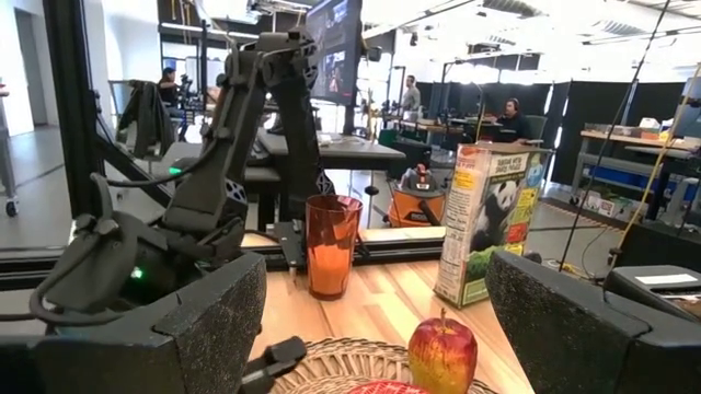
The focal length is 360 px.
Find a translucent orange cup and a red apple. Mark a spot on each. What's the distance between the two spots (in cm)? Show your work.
Translucent orange cup: at (331, 246), depth ≈ 55.1 cm
Red apple: at (444, 352), depth ≈ 36.1 cm
Difference in the image plane ≈ 15.0 cm
Depth difference = 55.1 - 36.1 = 19.0 cm
Total distance = √(difference in the image plane² + depth difference²) = √(15.0² + 19.0²) = 24.2 cm
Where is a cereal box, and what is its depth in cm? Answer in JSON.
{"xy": [479, 222], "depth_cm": 54.9}
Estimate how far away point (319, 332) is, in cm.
49.4
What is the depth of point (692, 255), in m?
1.881
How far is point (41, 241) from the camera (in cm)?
237.6
